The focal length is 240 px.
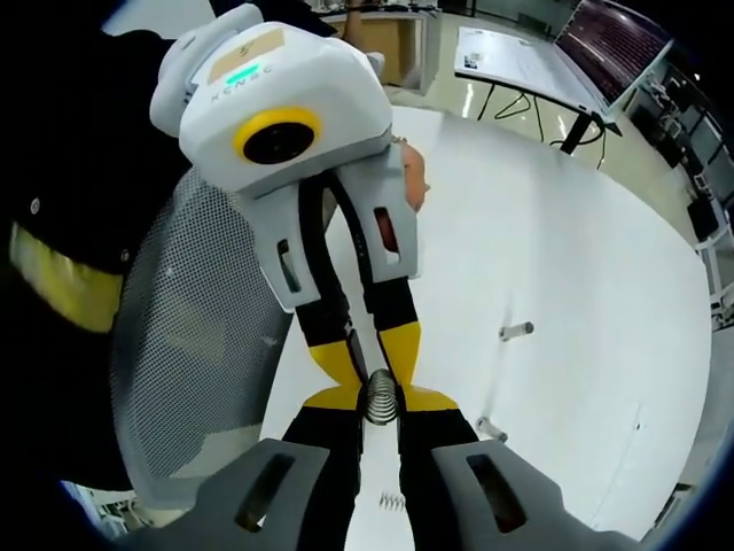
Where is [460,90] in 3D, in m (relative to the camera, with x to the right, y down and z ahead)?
(0.746, -1.695, 1.568)

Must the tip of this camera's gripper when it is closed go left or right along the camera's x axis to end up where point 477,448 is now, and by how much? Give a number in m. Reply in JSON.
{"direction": "right", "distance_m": 0.026}

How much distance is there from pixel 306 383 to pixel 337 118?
0.260 meters

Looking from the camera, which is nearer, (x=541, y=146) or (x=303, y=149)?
(x=303, y=149)

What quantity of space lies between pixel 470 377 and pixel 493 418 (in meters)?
0.060

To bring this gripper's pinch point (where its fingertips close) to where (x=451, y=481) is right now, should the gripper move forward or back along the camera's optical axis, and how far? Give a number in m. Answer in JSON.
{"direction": "back", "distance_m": 0.083}

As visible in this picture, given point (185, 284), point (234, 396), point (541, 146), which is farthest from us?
point (541, 146)

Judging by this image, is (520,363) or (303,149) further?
(520,363)

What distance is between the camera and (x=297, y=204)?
10.6cm

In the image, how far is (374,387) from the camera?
4.65 inches

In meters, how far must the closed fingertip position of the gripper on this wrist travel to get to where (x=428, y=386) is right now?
0.134

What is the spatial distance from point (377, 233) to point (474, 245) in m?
0.212

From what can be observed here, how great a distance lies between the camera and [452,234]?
289 mm

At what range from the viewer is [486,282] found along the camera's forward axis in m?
0.266

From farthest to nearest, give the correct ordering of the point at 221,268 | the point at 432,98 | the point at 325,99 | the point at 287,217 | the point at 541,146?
the point at 432,98
the point at 541,146
the point at 221,268
the point at 287,217
the point at 325,99

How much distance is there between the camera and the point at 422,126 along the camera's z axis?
0.359 m

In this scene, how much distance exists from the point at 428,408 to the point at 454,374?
17.4 centimetres

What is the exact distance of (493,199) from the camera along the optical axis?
0.989 feet

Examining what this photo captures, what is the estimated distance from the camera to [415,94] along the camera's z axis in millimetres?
1539

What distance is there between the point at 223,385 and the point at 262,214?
9.08 inches

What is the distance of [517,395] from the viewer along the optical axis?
222 mm

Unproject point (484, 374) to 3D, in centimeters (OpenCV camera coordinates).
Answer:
(11.9, 10.3, 23.4)

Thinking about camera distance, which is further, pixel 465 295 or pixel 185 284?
pixel 465 295

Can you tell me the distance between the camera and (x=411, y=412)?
8.3 centimetres

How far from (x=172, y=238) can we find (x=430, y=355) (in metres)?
0.289

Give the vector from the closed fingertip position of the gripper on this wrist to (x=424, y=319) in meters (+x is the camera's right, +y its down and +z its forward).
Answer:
(0.049, -0.019, 0.135)

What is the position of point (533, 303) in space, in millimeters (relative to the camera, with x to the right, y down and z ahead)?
(193, 28, 252)
